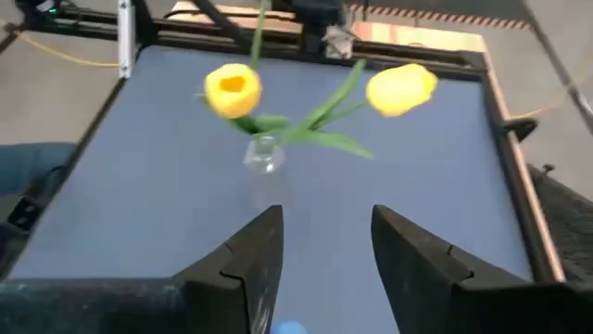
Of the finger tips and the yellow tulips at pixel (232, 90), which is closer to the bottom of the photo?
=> the finger tips
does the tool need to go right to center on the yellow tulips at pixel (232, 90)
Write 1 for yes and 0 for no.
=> 0
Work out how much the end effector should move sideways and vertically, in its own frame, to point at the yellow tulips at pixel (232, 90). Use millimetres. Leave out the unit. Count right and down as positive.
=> -53, -37
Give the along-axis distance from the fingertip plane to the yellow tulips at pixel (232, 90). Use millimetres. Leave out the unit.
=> 92
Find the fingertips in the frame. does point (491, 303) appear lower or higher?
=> lower
